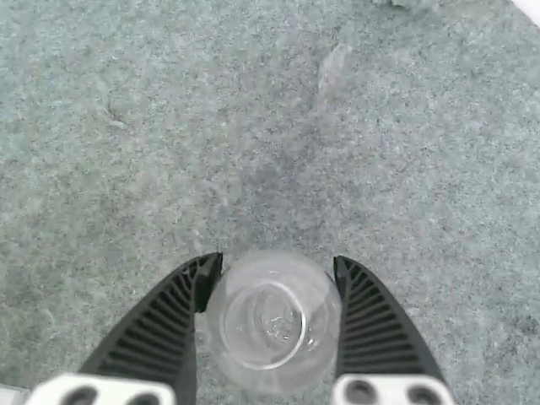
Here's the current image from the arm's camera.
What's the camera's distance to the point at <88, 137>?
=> 27.9 cm
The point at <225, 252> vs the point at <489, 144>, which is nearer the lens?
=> the point at <225, 252>
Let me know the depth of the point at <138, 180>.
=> 27.0 cm
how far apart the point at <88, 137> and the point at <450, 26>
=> 31.5 cm
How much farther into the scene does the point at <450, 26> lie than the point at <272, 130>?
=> 4.6 cm
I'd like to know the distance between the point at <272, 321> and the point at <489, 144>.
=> 25.7 cm
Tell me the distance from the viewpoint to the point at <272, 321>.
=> 12.4 cm
